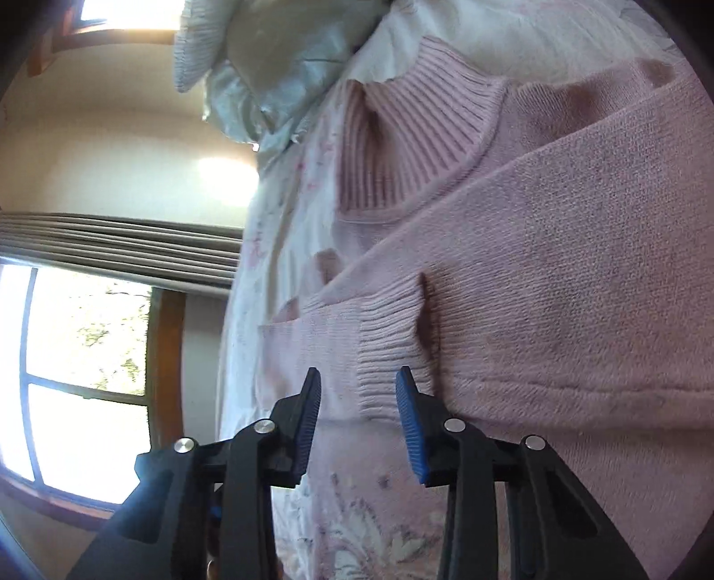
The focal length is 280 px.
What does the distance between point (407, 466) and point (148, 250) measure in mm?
1409

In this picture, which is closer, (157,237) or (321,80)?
(321,80)

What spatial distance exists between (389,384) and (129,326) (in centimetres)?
153.3

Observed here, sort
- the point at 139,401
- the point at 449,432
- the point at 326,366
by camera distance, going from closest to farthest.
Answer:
the point at 449,432 < the point at 326,366 < the point at 139,401

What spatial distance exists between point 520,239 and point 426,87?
155mm

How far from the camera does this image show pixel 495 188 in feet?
0.370

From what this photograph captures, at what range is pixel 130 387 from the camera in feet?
3.345

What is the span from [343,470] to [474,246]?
0.705 ft

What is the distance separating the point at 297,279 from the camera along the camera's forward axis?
1.280 feet

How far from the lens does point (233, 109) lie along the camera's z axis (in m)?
0.601

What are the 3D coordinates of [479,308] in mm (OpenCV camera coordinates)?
(58, 3, 121)

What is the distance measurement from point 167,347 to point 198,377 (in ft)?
0.760

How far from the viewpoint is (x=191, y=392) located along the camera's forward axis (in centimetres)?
115.3

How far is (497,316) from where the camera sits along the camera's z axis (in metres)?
0.112

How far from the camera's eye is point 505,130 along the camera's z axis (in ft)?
0.354

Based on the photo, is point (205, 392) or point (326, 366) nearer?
point (326, 366)

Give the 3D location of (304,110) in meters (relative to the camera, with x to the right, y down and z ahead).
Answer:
(-0.122, -0.443, 0.507)

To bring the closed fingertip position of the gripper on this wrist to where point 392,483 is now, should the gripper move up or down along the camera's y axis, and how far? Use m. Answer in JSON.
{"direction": "down", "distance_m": 0.091}

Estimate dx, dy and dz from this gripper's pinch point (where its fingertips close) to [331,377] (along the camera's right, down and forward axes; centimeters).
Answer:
(-2.5, 3.3, 11.7)

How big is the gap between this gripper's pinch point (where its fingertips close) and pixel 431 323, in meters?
0.054

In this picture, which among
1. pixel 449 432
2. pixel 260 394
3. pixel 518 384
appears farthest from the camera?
pixel 260 394

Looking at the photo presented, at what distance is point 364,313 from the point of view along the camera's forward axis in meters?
0.208

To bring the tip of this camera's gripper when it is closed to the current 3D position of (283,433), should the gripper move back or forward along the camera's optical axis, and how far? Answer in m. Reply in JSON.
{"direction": "back", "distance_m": 0.052}

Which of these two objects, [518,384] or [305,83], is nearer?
[518,384]

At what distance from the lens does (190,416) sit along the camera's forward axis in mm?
1120

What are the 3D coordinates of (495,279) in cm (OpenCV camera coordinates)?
(6.3, -1.1, 11.4)

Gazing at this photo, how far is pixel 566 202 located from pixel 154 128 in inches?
85.92
